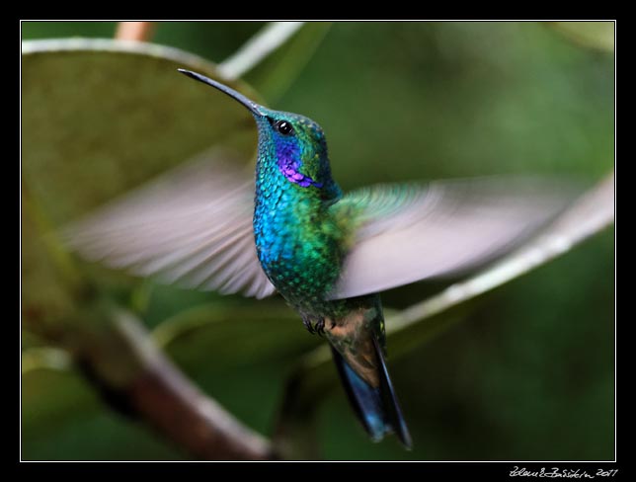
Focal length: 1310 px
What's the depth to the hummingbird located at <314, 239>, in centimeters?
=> Its depth is about 34.4 centimeters.
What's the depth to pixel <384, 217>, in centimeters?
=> Its depth is about 33.7 centimeters.
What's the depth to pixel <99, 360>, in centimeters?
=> Its depth is about 41.7 centimeters.
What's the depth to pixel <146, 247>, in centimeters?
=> Its depth is about 34.3 centimeters.
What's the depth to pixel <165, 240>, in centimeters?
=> Its depth is about 34.8 centimeters.
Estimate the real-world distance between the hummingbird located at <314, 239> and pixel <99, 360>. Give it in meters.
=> Around 0.108 meters.
